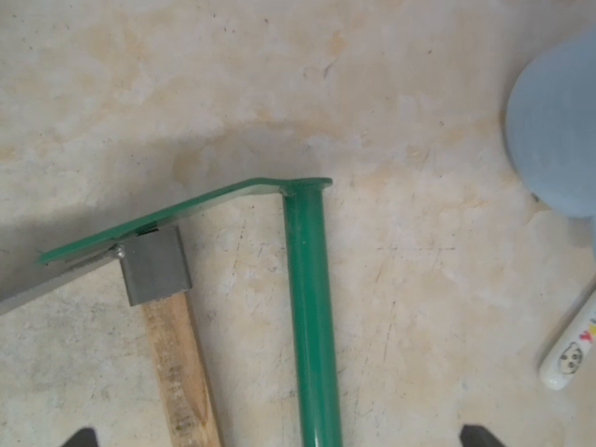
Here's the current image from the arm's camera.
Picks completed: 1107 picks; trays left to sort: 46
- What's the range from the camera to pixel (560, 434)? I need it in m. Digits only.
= 0.246
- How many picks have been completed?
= 1107 picks
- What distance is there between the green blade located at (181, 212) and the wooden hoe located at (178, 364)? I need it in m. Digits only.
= 0.067
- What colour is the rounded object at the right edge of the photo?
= It is light blue.
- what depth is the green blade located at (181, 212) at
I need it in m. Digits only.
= 0.200
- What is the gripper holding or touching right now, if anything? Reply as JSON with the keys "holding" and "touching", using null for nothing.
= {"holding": null, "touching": null}
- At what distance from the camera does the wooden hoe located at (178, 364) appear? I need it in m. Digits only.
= 0.194
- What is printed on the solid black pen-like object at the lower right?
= It's white, not black, with a cartoon face.
